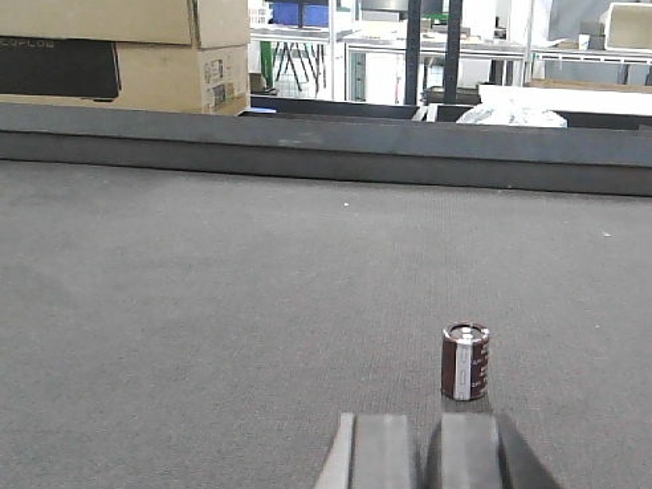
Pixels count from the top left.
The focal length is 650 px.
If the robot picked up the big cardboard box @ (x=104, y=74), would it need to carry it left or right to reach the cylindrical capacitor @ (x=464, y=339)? right
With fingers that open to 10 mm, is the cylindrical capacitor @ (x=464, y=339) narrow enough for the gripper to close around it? no
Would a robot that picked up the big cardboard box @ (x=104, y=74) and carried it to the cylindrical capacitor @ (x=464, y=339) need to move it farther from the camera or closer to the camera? closer
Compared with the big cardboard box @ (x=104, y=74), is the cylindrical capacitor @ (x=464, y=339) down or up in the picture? down
